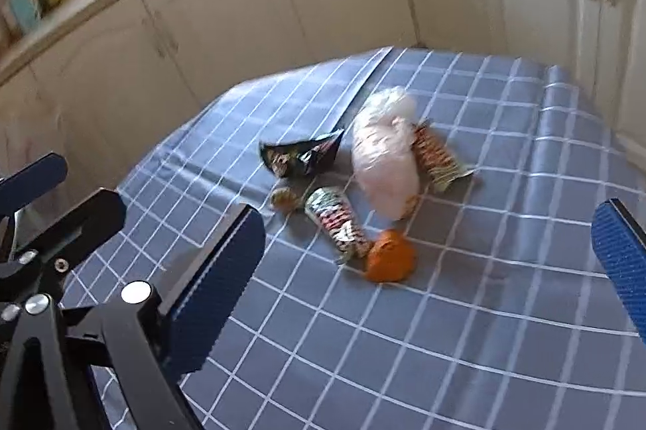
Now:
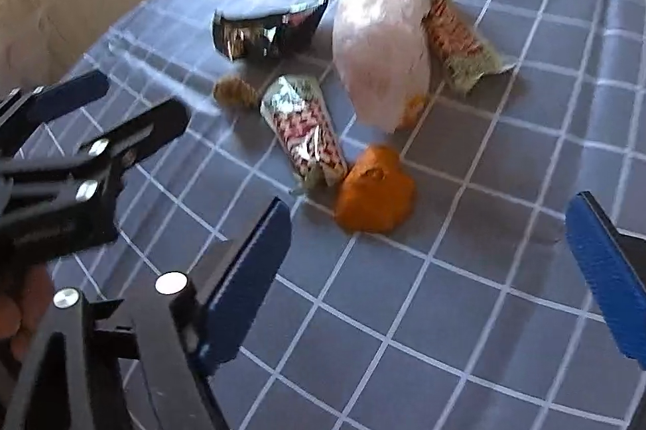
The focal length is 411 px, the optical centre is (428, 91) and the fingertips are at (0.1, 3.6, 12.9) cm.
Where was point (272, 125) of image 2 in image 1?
[315, 221]
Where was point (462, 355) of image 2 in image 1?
[451, 349]
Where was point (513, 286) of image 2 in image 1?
[480, 305]
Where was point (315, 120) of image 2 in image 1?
[346, 216]
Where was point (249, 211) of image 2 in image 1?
[305, 276]
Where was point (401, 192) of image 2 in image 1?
[407, 256]
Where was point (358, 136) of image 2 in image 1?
[375, 225]
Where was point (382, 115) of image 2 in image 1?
[390, 210]
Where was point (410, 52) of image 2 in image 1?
[405, 168]
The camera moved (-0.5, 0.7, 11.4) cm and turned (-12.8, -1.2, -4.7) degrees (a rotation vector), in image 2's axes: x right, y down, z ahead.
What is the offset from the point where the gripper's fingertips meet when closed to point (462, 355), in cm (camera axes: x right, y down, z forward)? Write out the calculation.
In image 1: (451, 349)
Lens distortion: too large to triangulate
Depth by eye ≈ 13.2 cm
Right of the camera ≈ 1.3 cm
Down from the camera ≈ 10.1 cm
From the fingertips = (right, down, depth) - fingertips = (1.3, 10.1, 13.2) - (0.1, 3.6, 12.9) = (1.2, 6.5, 0.3) cm
Would closing now pinch that exact spot? no
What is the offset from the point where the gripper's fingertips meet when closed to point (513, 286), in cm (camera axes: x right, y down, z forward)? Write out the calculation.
In image 1: (480, 305)
Lens distortion: too large to triangulate
Depth by eye ≈ 14.7 cm
Right of the camera ≈ 3.4 cm
Down from the camera ≈ 7.7 cm
From the fingertips = (right, down, depth) - fingertips = (3.4, 7.7, 14.7) - (0.1, 3.6, 12.9) = (3.3, 4.1, 1.8) cm
Would closing now pinch that exact spot? no
